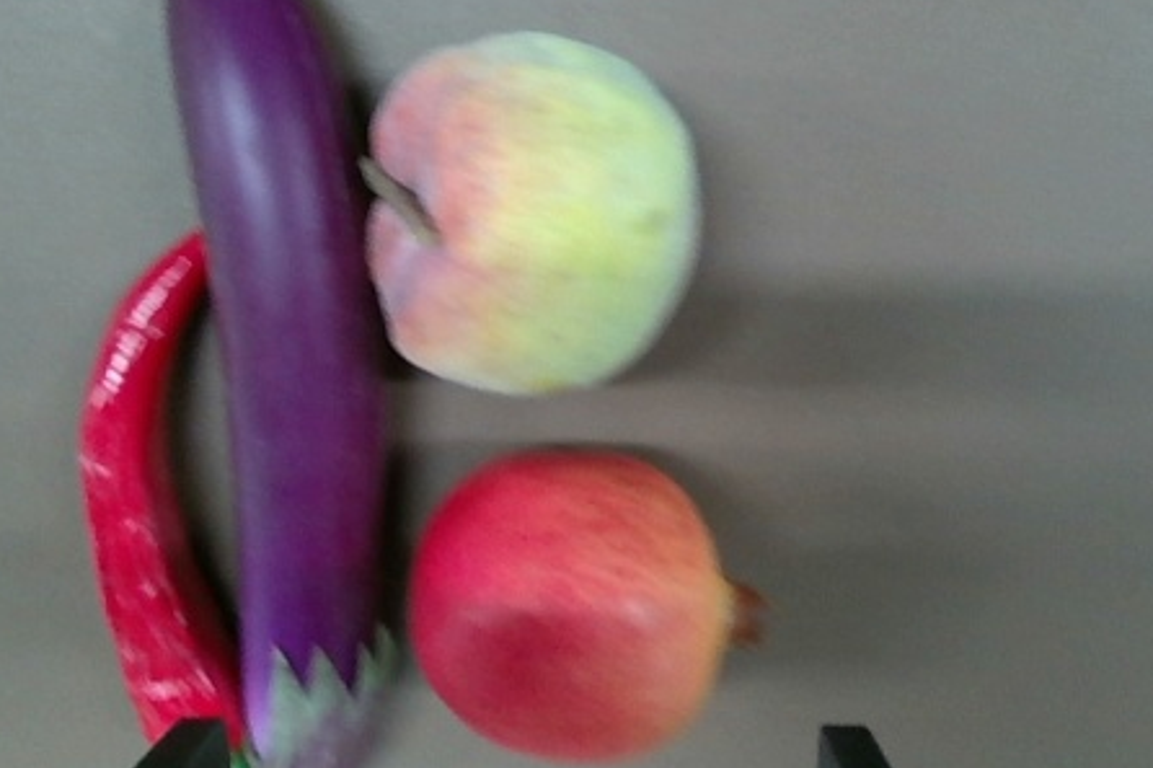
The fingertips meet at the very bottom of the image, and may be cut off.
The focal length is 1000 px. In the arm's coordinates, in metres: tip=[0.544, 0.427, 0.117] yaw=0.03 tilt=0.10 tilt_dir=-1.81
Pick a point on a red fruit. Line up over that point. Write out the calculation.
Red fruit: at (572, 601)
Spot straight below the gripper: (553, 602)
Offset right in the picture ≈ 0.004 m
Offset up in the picture ≈ 0.000 m
Picture right, in the arm's axes = (cos(yaw), sin(yaw)) = (cos(0.03), sin(0.03)) = (1.000, 0.030)
Picture up, in the arm's axes = (-sin(yaw), cos(yaw)) = (-0.030, 1.000)
Move = offset right × picture right + offset up × picture up = 0.004 × (1.000, 0.030) + 0.000 × (-0.030, 1.000) = (0.004, 0.000) m
Goal = tip + move = (0.544, 0.427) + (0.004, 0.000) = (0.548, 0.427) m
Length of the move = √(0.004² + 0.000²) = 0.004 m
Lined up before moving (within 0.02 m)? 0.004 < 0.02, so yes
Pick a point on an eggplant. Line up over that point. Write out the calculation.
Eggplant: at (283, 355)
Spot straight below the gripper: (553, 602)
Offset right in the picture ≈ -0.065 m
Offset up in the picture ≈ 0.050 m
Picture right, in the arm's axes = (cos(yaw), sin(yaw)) = (cos(0.03), sin(0.03)) = (1.000, 0.030)
Picture up, in the arm's axes = (-sin(yaw), cos(yaw)) = (-0.030, 1.000)
Move = offset right × picture right + offset up × picture up = -0.065 × (1.000, 0.030) + 0.050 × (-0.030, 1.000) = (-0.067, 0.048) m
Goal = tip + move = (0.544, 0.427) + (-0.067, 0.048) = (0.477, 0.475) m
Length of the move = √((-0.067)² + 0.048²) = 0.082 m
Lined up before moving (within 0.02 m)? 0.082 ≥ 0.02, so no
